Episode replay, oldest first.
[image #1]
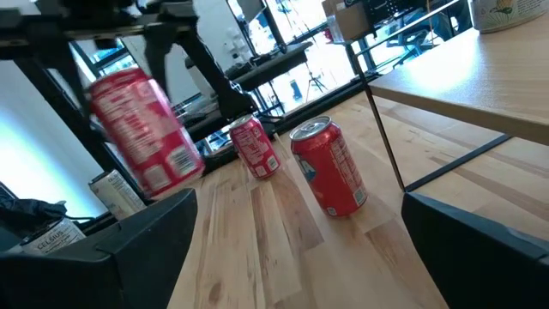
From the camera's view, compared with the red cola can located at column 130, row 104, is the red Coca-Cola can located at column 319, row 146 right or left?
right
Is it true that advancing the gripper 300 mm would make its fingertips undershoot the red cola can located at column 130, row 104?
no
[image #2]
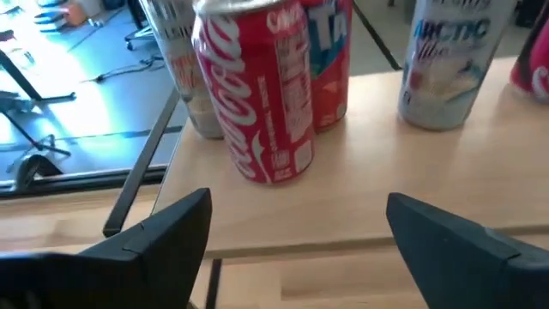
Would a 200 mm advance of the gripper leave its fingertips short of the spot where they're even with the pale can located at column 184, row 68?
no
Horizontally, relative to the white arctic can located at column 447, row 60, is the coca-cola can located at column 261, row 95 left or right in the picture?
left
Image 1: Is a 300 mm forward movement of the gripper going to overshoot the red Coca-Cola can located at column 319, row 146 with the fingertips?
yes
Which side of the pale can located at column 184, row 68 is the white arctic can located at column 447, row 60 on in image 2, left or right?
right
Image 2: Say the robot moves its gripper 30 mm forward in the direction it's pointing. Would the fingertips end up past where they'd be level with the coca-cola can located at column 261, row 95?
no
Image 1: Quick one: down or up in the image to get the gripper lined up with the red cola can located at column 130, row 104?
up
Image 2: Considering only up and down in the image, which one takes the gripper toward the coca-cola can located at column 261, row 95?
up
